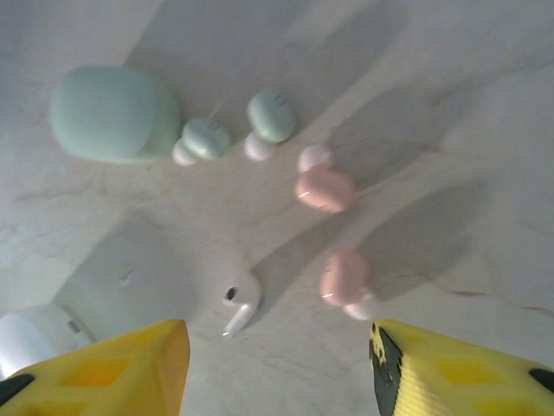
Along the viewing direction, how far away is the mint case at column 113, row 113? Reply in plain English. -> From the lens, the mint case at column 113, row 113 is about 14.1 centimetres away.
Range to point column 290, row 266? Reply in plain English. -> Point column 290, row 266 sits 14.7 centimetres from the camera.
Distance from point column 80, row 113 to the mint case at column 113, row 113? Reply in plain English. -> The segment joining the mint case at column 113, row 113 and point column 80, row 113 has a length of 1.9 centimetres.
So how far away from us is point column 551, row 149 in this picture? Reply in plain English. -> Point column 551, row 149 is at a depth of 11.2 centimetres.
